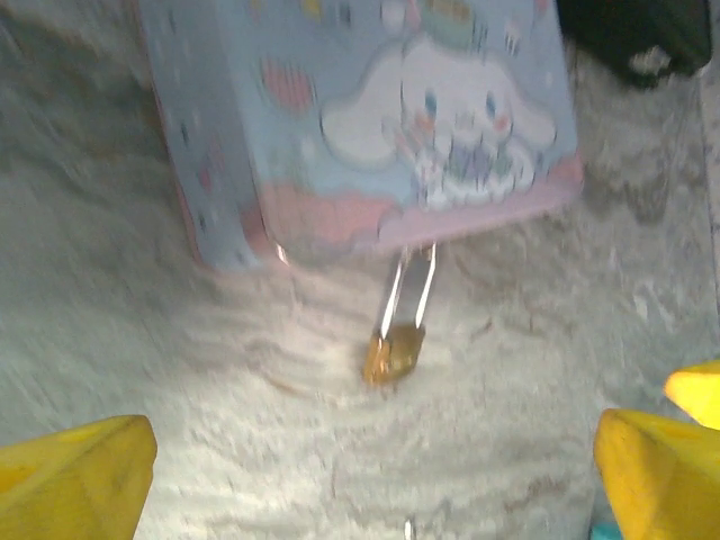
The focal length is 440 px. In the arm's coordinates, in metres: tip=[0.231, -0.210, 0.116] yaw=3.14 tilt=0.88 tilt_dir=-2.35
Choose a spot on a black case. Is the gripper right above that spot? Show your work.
Black case: at (648, 39)
Going straight down, the gripper lands at: (198, 384)
Gap right in the image ≈ 0.315 m
Gap up in the image ≈ 0.246 m
Image right, in the arm's axes = (cos(yaw), sin(yaw)) = (cos(3.14), sin(3.14)) = (-1.000, 0.002)
Image up, in the arm's axes = (-sin(yaw), cos(yaw)) = (-0.002, -1.000)
Move = gap right * image right + gap up * image up = 0.315 * (-1.000, 0.002) + 0.246 * (-0.002, -1.000) = (-0.315, -0.245) m
Target = tip + move = (0.231, -0.210) + (-0.315, -0.245) = (-0.084, -0.455) m
Distance to move = sqrt((-0.315)^2 + (-0.245)^2) = 0.399 m
Lined up (within 0.02 m)? 0.399 >= 0.02, so no
